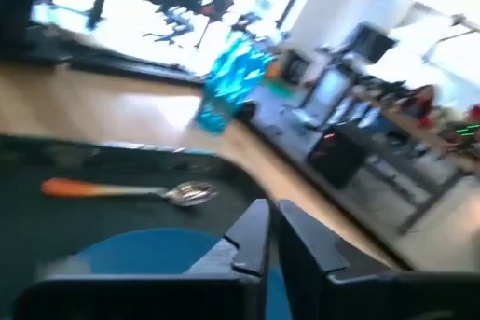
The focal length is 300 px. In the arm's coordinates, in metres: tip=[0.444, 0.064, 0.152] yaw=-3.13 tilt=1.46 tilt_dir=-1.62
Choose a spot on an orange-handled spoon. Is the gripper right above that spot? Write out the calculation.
Orange-handled spoon: at (130, 188)
Spot straight below the gripper: below the image
Error right in the image ≈ -0.071 m
Error up in the image ≈ 0.175 m
Image right, in the arm's axes = (cos(yaw), sin(yaw)) = (cos(-3.13), sin(-3.13)) = (-1.000, -0.012)
Image up, in the arm's axes = (-sin(yaw), cos(yaw)) = (0.012, -1.000)
Move = error right · image right + error up · image up = -0.071 · (-1.000, -0.012) + 0.175 · (0.012, -1.000) = (0.073, -0.174) m
Goal = tip + move = (0.444, 0.064) + (0.073, -0.174) = (0.517, -0.110) m
Length of the move = √(0.073² + (-0.174)²) = 0.189 m
Lined up (within 0.02 m)? 0.189 ≥ 0.02, so no
